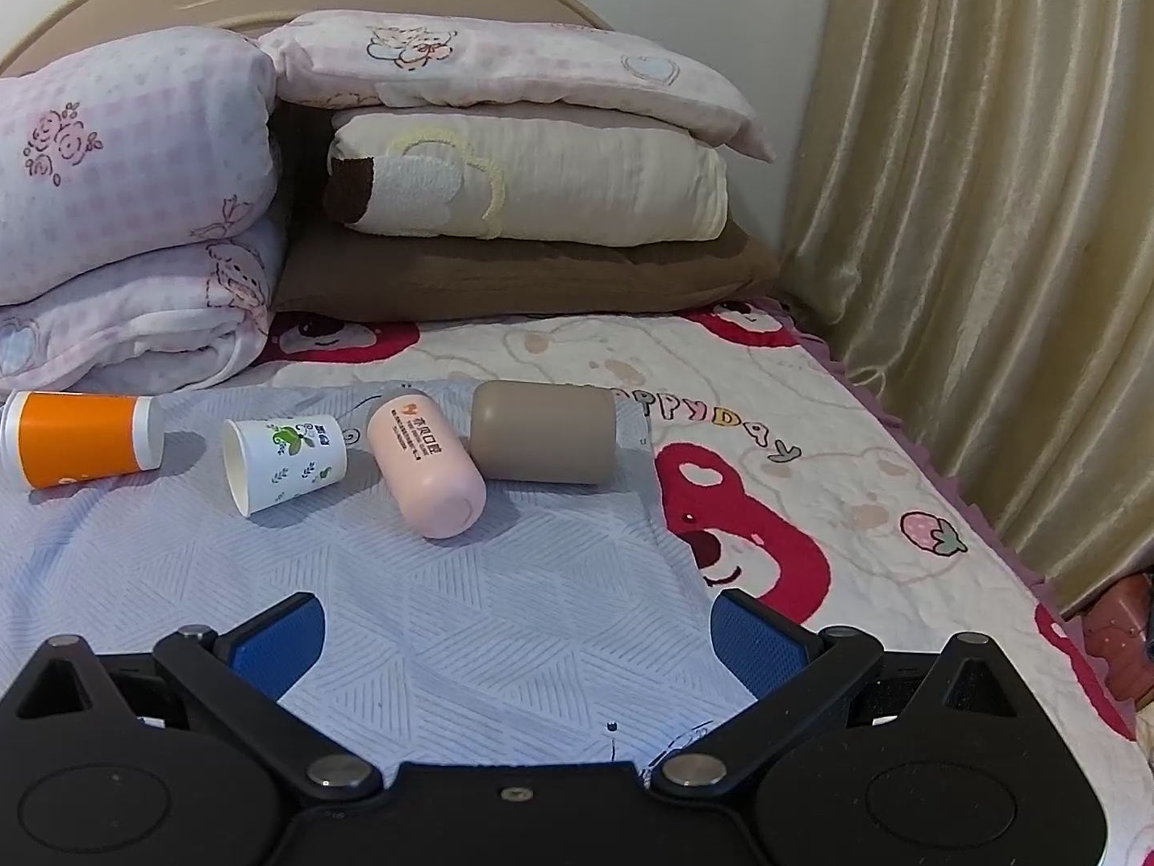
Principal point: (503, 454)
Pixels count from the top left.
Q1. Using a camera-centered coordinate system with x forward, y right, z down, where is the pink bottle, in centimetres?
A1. (37.9, -5.2, 1.5)

